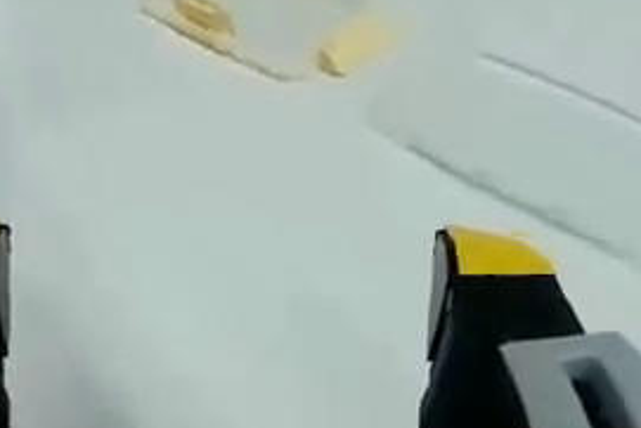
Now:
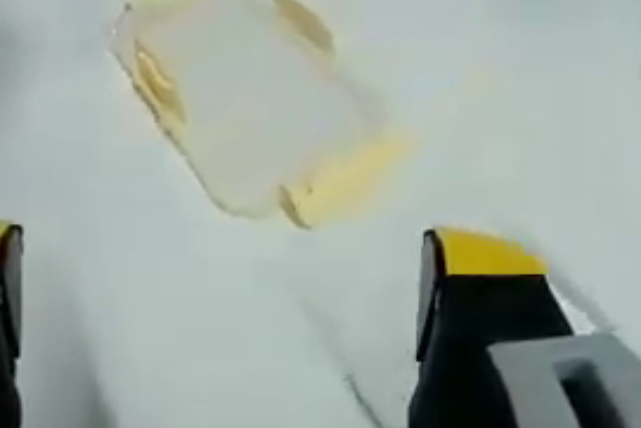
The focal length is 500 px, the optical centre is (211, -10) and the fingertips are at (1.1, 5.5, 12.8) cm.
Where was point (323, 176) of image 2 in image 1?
[341, 44]
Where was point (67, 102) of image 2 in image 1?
[122, 56]
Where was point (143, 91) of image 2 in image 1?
[185, 29]
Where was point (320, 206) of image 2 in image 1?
[347, 60]
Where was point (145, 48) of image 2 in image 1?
out of view
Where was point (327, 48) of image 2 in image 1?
out of view
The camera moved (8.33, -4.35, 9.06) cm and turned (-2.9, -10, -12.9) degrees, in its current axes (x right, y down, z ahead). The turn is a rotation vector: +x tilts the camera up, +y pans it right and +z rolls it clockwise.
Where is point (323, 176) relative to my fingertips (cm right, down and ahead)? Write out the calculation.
Same point in image 1: (341, 44)
Lens distortion: too large to triangulate
Estimated depth ≈ 22.4 cm
Right of the camera ≈ 5.4 cm
Down from the camera ≈ 8.9 cm
From the fingertips = (right, down, depth) - fingertips = (5.4, 8.9, 22.4) - (1.1, 5.5, 12.8) = (4.3, 3.4, 9.6) cm
Between the fingers? no
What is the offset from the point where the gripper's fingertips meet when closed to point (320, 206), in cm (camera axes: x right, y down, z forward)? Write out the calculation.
Same point in image 1: (347, 60)
Lens distortion: too large to triangulate
Estimated depth ≈ 21.0 cm
Right of the camera ≈ 5.0 cm
Down from the camera ≈ 9.9 cm
From the fingertips = (right, down, depth) - fingertips = (5.0, 9.9, 21.0) - (1.1, 5.5, 12.8) = (3.9, 4.4, 8.2) cm
Between the fingers? no
